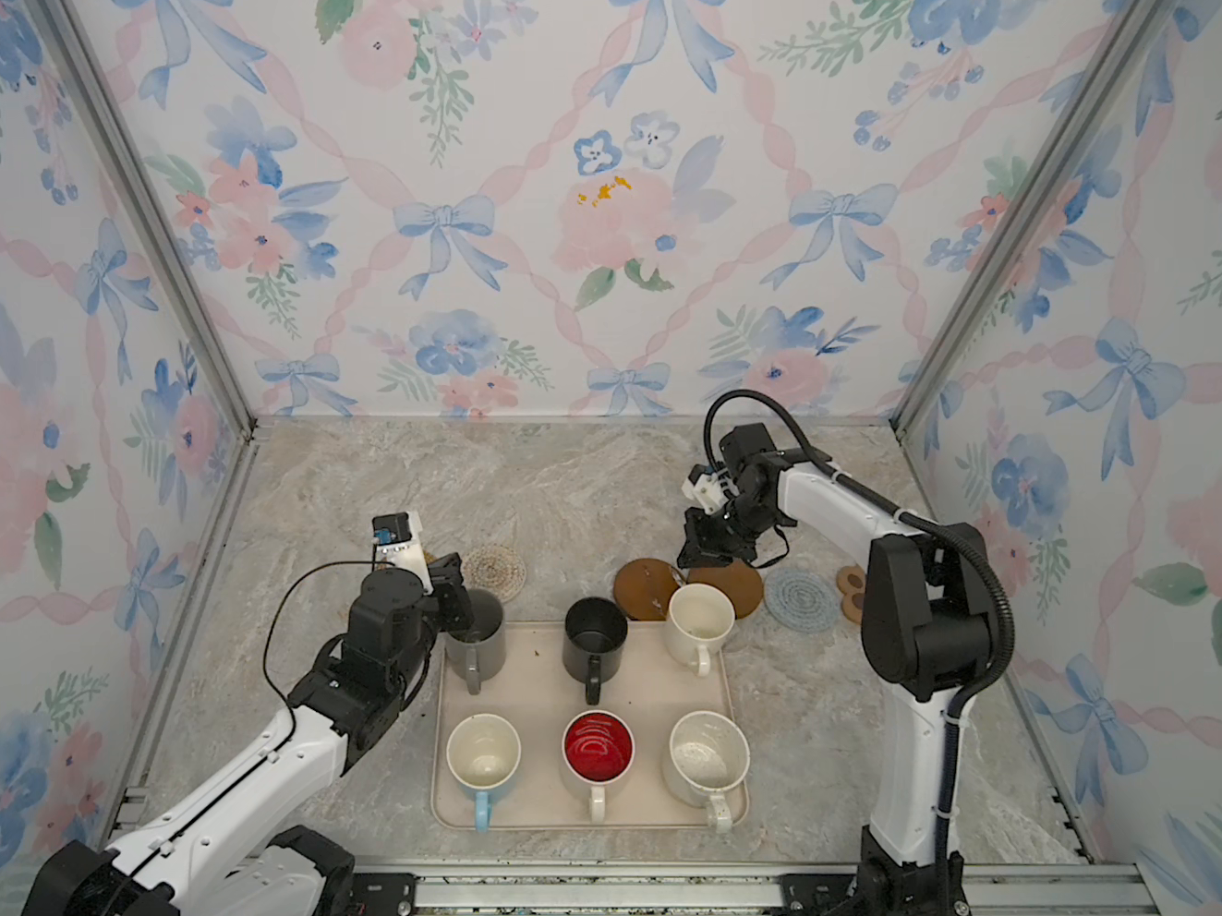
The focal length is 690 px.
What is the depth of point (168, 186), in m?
0.93
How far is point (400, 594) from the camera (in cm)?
62.5
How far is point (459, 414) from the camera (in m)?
1.26
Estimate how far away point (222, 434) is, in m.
1.21
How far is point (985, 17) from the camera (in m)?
0.79
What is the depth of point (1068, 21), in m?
0.78
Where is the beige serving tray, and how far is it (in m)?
(652, 690), 0.918 m
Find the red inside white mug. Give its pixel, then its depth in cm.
(598, 745), 85.4 cm
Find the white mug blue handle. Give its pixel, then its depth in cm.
(483, 753), 84.4 cm
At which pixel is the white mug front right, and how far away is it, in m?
(707, 753), 0.853 m
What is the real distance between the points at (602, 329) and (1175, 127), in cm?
70.3
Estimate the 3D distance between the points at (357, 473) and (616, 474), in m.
0.43
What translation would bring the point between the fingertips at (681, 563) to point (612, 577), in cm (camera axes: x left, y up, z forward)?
9.6, -2.3, 2.6
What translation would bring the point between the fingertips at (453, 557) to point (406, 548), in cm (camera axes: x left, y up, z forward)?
3.6, 2.0, -10.8
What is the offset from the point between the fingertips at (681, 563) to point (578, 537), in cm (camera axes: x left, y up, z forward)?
14.4, 3.3, 7.3
